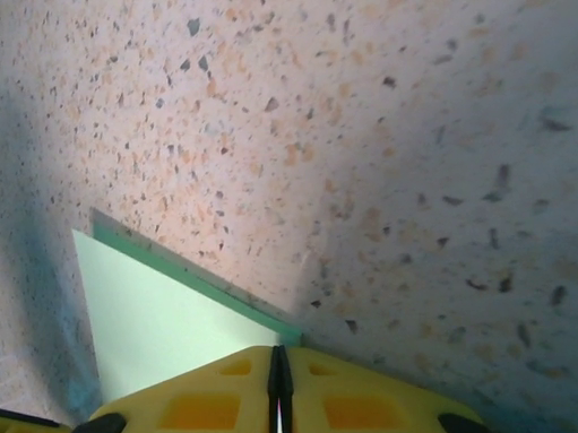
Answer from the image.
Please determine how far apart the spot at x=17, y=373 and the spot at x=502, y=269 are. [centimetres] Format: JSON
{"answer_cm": 28}
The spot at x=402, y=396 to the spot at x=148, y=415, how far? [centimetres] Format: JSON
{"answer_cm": 4}
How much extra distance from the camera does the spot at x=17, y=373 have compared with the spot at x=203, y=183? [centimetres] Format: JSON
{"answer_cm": 15}
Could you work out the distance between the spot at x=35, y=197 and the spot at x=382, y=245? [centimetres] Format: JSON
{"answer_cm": 17}
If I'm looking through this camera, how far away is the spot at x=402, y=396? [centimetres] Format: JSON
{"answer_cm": 7}
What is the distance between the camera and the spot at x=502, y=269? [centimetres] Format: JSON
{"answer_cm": 6}
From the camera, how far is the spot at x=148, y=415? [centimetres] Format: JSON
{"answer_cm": 6}
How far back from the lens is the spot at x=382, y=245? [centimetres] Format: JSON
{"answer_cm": 8}
